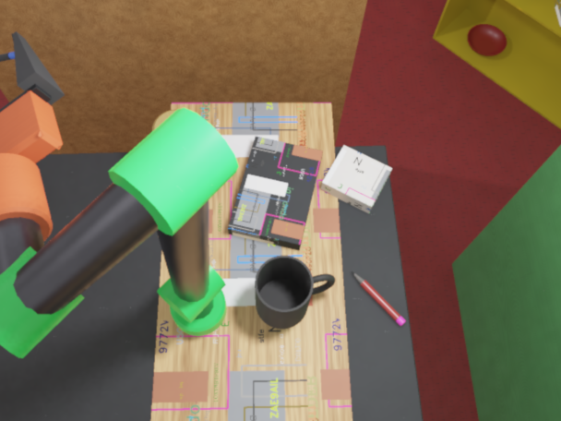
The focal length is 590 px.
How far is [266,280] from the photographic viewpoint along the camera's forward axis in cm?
85.4

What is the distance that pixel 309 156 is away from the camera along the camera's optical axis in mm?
938

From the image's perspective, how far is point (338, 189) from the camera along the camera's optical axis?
3.000 ft

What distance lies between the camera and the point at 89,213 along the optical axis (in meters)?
0.414

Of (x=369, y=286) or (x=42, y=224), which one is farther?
(x=369, y=286)

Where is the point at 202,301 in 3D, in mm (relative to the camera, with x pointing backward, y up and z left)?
(-737, -115, 98)

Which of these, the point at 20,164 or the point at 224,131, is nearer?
the point at 20,164

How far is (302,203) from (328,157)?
111mm

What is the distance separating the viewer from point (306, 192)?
2.992 feet

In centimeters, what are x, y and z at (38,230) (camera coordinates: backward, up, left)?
(-50.4, -1.7, 20.9)

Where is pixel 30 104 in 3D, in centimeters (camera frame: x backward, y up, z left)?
(-54.4, 9.8, 23.2)

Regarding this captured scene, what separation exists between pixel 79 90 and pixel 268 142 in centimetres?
64.3

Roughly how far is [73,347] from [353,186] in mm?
479

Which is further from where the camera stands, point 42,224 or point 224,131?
point 224,131

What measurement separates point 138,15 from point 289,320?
0.705m

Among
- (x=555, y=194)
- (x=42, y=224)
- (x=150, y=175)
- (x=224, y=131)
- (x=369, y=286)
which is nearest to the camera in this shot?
(x=150, y=175)

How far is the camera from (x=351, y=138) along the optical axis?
1778mm

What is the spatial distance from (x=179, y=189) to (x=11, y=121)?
26.0cm

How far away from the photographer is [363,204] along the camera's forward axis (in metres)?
0.912

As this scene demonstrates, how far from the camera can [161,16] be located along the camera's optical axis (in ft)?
3.814

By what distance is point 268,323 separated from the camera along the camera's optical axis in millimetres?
844

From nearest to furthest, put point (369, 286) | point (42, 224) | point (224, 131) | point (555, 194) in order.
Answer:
1. point (42, 224)
2. point (369, 286)
3. point (224, 131)
4. point (555, 194)

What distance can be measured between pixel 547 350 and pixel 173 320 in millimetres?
711
